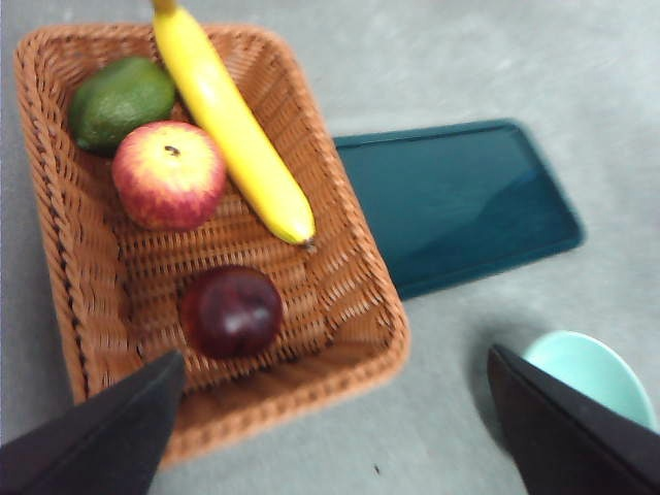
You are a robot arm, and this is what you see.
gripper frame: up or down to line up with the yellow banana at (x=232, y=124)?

up

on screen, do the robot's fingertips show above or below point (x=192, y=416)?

above

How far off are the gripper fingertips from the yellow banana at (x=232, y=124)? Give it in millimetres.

261 millimetres

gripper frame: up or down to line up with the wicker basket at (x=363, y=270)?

down

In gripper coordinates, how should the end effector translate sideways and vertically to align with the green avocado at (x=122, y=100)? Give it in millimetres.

144 millimetres to the left, 53 millimetres up

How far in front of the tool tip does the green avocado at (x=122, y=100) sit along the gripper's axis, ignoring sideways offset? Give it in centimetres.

22.2 centimetres

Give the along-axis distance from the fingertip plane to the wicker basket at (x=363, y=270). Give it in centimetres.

19.7 centimetres

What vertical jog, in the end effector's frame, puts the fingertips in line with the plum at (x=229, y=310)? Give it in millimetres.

59 millimetres down

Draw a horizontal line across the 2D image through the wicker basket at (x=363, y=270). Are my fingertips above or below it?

below

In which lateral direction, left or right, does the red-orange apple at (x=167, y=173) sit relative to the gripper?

left

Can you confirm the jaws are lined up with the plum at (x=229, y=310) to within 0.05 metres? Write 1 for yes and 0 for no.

0

